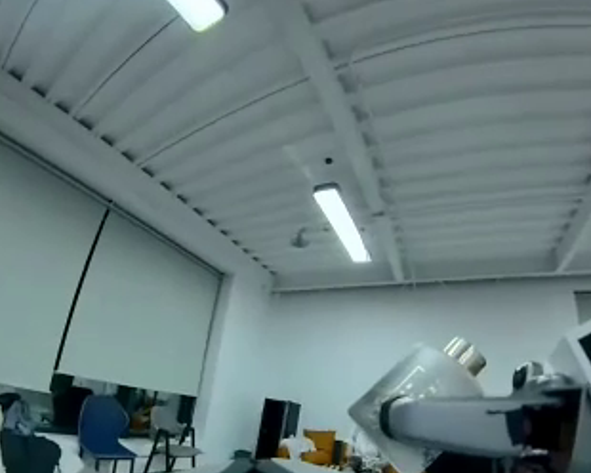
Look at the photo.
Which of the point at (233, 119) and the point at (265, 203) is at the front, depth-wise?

The point at (233, 119).

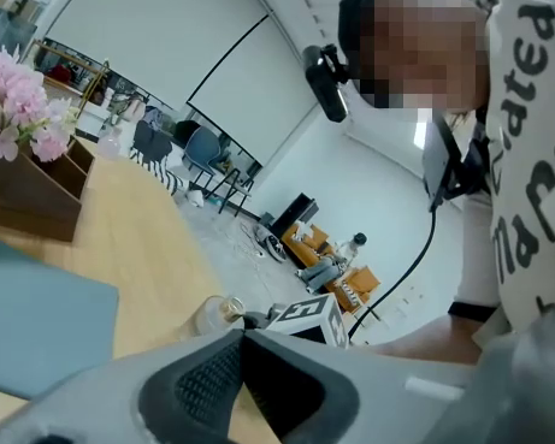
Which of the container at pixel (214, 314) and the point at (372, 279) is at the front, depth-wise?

The container at pixel (214, 314).

